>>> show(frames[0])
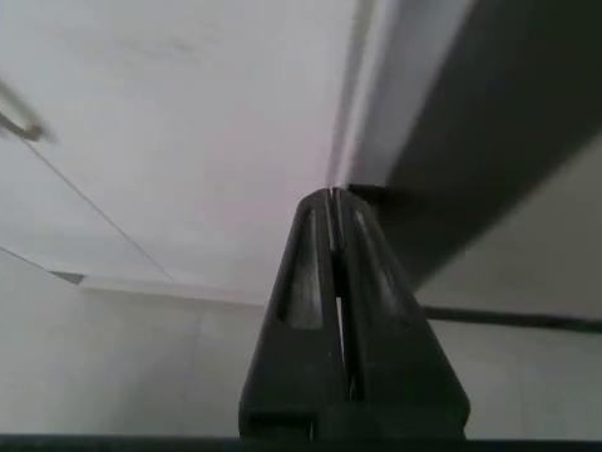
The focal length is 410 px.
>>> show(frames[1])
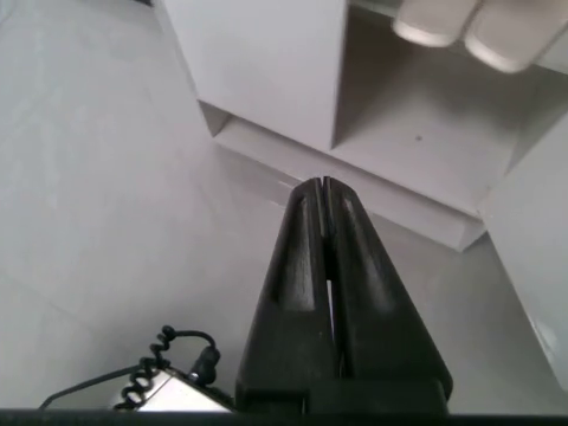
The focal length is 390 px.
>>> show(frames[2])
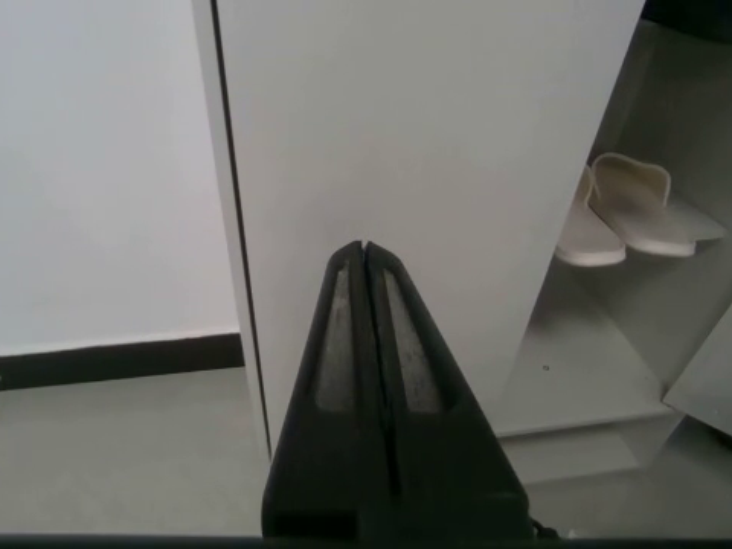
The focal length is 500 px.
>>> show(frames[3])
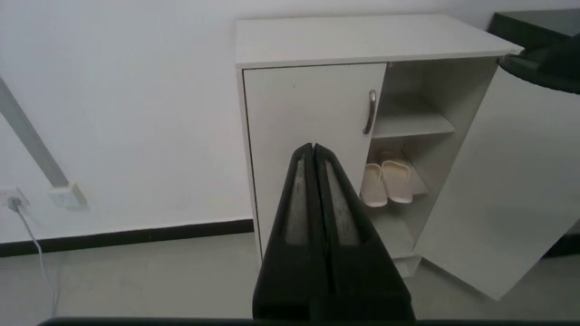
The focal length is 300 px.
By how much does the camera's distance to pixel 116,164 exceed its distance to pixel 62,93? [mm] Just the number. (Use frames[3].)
137

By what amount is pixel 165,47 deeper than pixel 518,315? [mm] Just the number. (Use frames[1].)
288

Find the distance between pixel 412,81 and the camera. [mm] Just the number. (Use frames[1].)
618

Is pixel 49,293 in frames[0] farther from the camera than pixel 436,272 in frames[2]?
yes

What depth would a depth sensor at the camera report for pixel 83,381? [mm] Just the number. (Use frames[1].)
658

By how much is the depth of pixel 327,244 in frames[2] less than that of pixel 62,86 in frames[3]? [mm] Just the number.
339

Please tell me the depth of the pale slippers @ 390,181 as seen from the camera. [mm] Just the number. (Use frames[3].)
766

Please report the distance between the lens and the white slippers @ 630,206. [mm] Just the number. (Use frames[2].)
477

